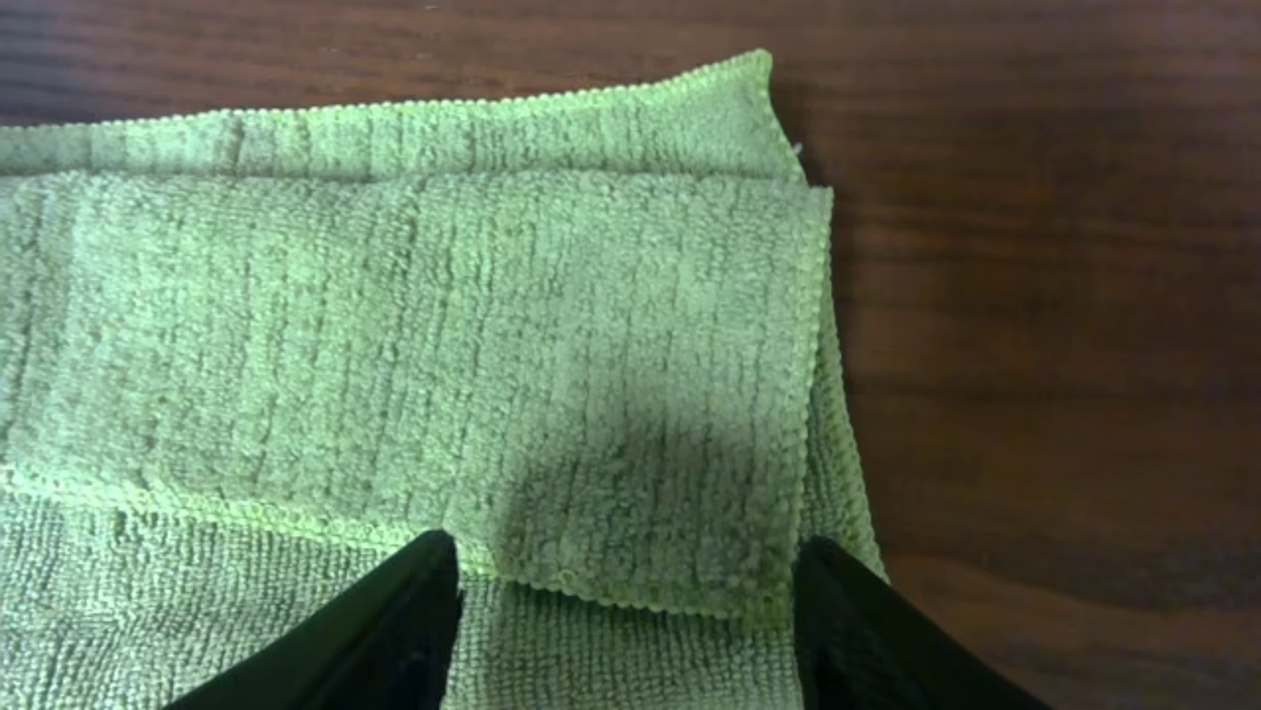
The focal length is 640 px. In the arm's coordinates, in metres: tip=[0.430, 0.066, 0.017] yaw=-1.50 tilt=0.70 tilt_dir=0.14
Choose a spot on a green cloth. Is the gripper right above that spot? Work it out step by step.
Green cloth: pixel (387, 322)
Where the gripper would land: (626, 583)
Gap right in the image ≈ -0.043 m
Gap up in the image ≈ 0.044 m
Image right, in the arm's axes = (cos(yaw), sin(yaw)) = (cos(-1.50), sin(-1.50)) = (0.071, -0.997)
Image up, in the arm's axes = (-sin(yaw), cos(yaw)) = (0.997, 0.071)
Move = gap right × image right + gap up × image up = -0.043 × (0.071, -0.997) + 0.044 × (0.997, 0.071) = (0.041, 0.046) m
Goal = tip + move = (0.430, 0.066) + (0.041, 0.046) = (0.471, 0.112) m
Distance to move = √(0.041² + 0.046²) = 0.062 m
Lined up (within 0.02 m)? 0.062 ≥ 0.02, so no
